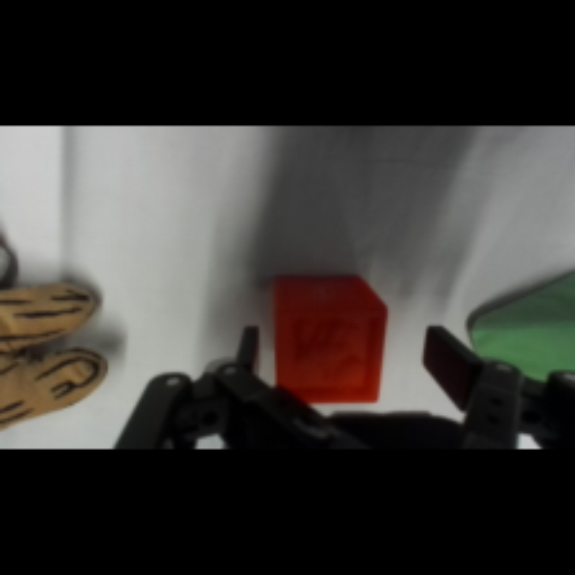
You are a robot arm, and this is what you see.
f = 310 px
**Question:** The spot at pixel column 291, row 409 — depth? Answer in inches.
**Answer:** 3.2

**Question:** How far into the scene is the pale green block at column 524, row 324, counting from the camera? Answer in inches.
**Answer:** 7.3

**Question:** So which is further, the spot at pixel column 306, row 180 or the spot at pixel column 445, row 358?
**Answer:** spot at pixel column 306, row 180

**Question:** Which of these two is further from the camera: the red cube at column 329, row 337, the spot at pixel column 491, row 191?
**Answer:** spot at pixel column 491, row 191

**Question:** Give me the range from the camera to the spot at pixel column 232, row 329. Answer in inches.
**Answer:** 8.4

**Question:** What's the distance to the tan striped toy at column 50, row 381 from the camera position? Answer in inches.
**Answer:** 6.6

